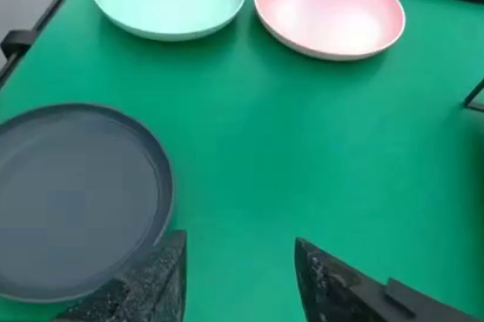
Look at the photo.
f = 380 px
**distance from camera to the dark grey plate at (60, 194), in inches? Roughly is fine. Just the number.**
13

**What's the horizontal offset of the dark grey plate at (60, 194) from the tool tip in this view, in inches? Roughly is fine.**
5 left

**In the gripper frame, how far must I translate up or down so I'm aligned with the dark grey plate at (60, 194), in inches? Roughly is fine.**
3 down

